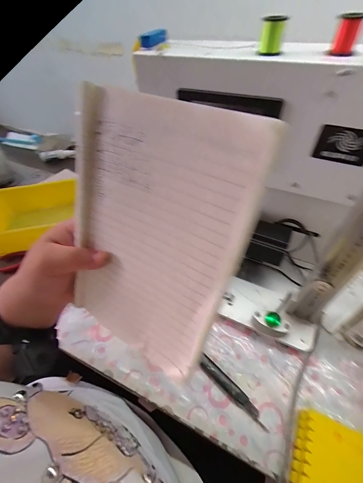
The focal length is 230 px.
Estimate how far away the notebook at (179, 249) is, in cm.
17.9
